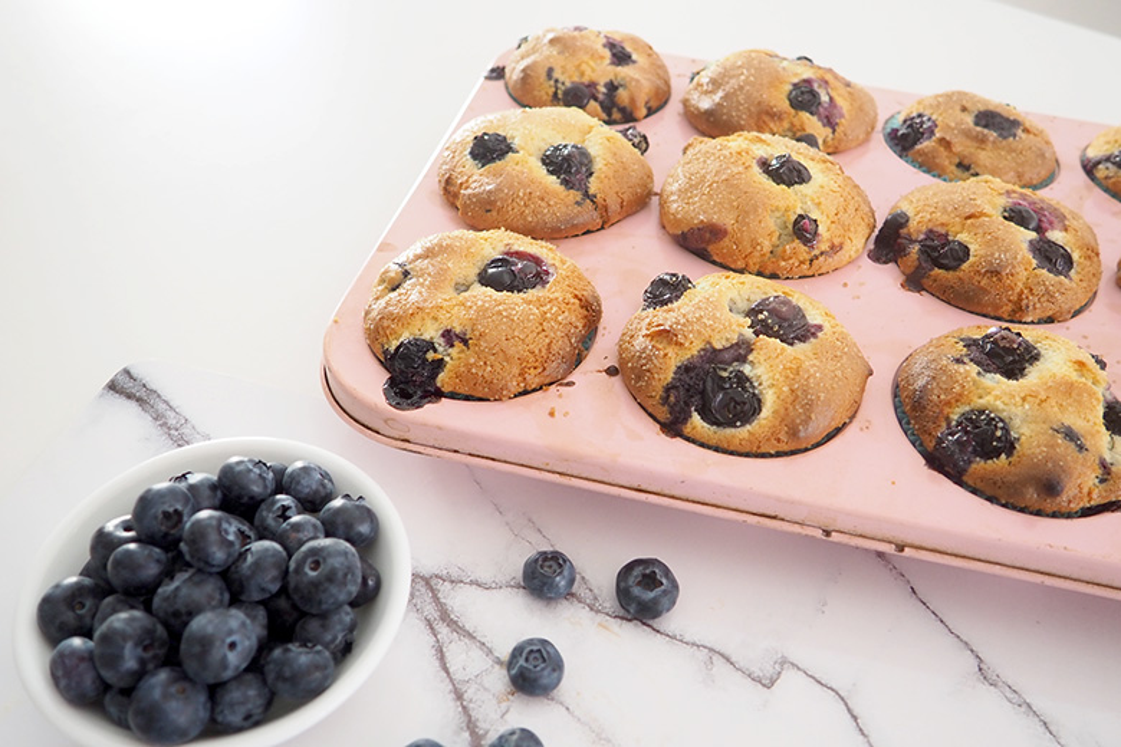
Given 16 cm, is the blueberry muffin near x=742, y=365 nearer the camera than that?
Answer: No
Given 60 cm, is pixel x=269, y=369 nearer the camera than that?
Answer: Yes
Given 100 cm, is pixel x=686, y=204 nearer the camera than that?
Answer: Yes
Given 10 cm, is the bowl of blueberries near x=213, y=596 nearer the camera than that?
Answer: No
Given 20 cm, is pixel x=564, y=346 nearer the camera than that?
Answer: No
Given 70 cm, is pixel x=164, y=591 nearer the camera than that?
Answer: Yes
